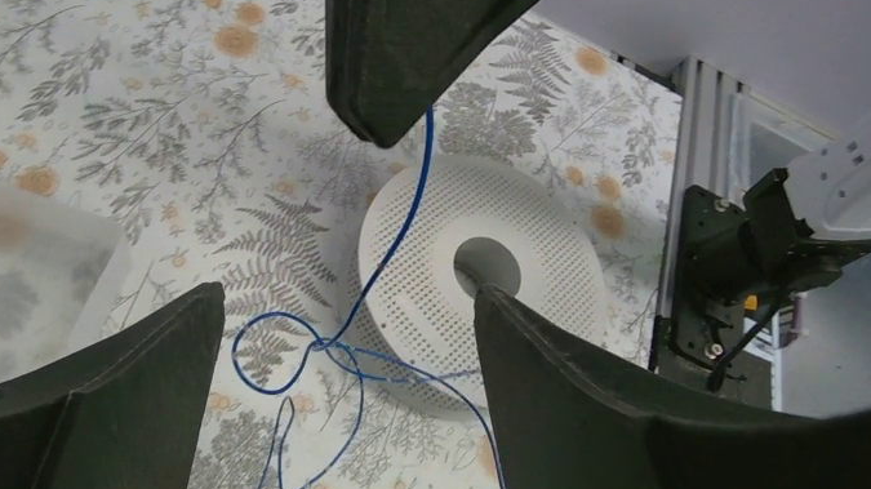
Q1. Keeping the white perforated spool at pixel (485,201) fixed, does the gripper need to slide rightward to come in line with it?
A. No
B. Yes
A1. B. Yes

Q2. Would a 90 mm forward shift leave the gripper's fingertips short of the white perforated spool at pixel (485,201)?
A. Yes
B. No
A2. A. Yes

